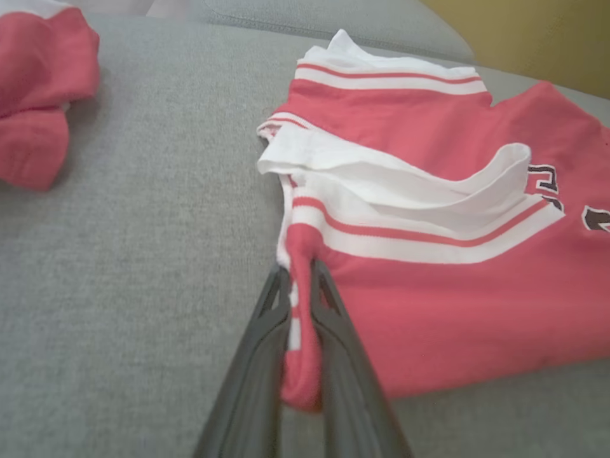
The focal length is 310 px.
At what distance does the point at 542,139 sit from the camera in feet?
0.72

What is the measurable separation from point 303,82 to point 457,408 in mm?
210

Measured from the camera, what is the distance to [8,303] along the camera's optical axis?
0.355 ft

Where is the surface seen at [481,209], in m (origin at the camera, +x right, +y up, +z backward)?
(0.084, 0.009, -0.148)

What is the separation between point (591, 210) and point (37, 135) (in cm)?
30.2

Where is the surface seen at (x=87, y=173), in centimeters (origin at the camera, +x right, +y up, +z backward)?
(-10.8, 2.7, -15.0)

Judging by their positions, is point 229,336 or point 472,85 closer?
point 229,336

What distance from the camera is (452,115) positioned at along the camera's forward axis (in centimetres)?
20.7

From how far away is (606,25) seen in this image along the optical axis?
1.733 feet

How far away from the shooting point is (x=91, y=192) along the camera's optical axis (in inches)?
5.65

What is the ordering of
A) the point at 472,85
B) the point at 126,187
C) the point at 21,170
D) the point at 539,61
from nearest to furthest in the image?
the point at 21,170
the point at 126,187
the point at 472,85
the point at 539,61

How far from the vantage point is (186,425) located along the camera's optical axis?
0.10m

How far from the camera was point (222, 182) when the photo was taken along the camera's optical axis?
0.16 meters

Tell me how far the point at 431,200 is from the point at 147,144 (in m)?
0.15

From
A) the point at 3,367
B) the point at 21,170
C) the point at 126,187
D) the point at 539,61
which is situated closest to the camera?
the point at 3,367

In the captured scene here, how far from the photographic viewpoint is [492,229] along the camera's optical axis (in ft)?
0.49

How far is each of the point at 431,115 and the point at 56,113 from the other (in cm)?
21.4

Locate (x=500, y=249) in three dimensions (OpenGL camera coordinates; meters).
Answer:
(0.091, -0.010, -0.144)

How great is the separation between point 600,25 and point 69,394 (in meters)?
0.84

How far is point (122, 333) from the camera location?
11.1 cm

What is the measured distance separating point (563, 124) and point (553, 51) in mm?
493

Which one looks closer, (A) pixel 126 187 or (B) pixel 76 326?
(B) pixel 76 326
